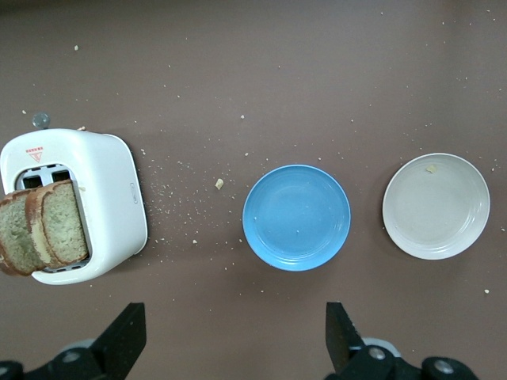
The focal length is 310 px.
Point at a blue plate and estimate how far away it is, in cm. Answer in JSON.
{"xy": [296, 211], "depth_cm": 57.7}
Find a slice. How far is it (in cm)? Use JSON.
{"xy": [53, 221], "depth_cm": 37.6}
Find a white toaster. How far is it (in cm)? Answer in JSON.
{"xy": [41, 157], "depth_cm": 41.7}
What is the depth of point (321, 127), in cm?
57.0
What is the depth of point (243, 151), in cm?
57.5
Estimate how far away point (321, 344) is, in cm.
60.9
